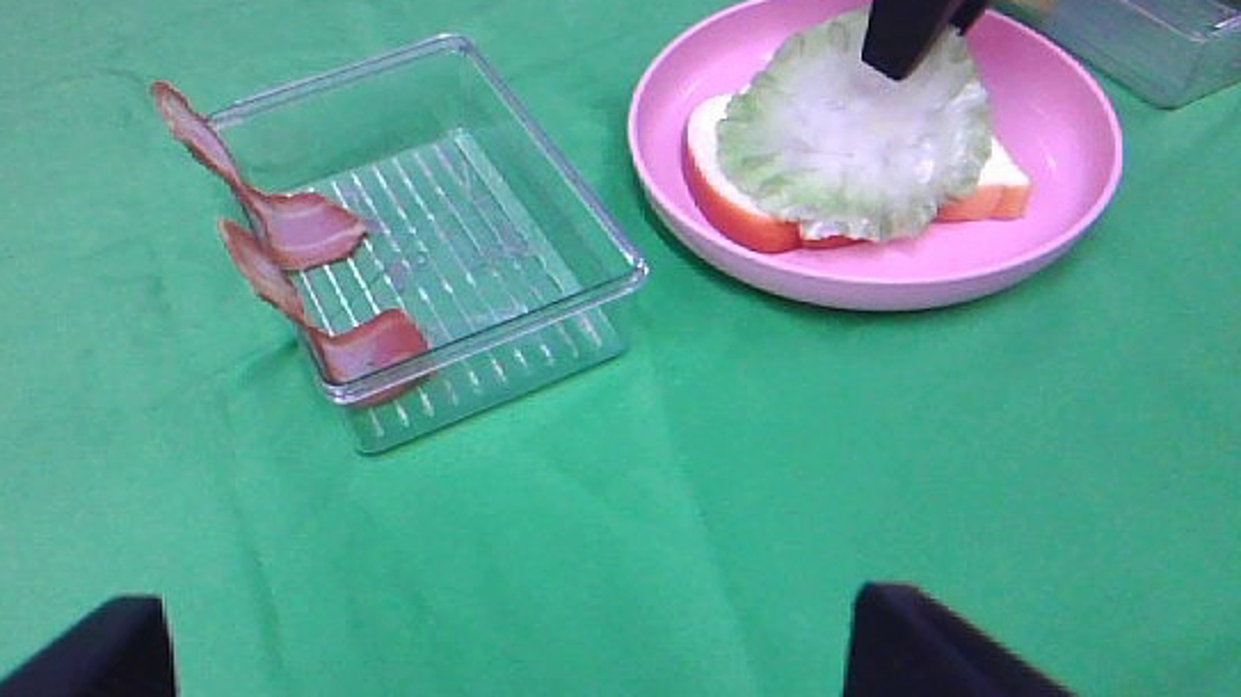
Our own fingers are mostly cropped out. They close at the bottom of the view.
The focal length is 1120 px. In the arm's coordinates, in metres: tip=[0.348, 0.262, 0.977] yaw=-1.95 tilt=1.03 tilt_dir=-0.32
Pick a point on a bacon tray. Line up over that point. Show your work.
Bacon tray: pixel (513, 220)
Where the gripper would land: below the picture
Offset right in the picture ≈ -0.012 m
Offset up in the picture ≈ 0.331 m
Picture right, in the arm's axes = (cos(yaw), sin(yaw)) = (cos(-1.95), sin(-1.95)) = (-0.370, -0.929)
Picture up, in the arm's axes = (-sin(yaw), cos(yaw)) = (0.929, -0.370)
Move = offset right × picture right + offset up × picture up = -0.012 × (-0.370, -0.929) + 0.331 × (0.929, -0.370) = (0.312, -0.111) m
Goal = tip + move = (0.348, 0.262) + (0.312, -0.111) = (0.660, 0.151) m
Length of the move = √(0.312² + (-0.111)²) = 0.331 m
Lined up to begin with (within 0.02 m)? 0.331 ≥ 0.02, so no
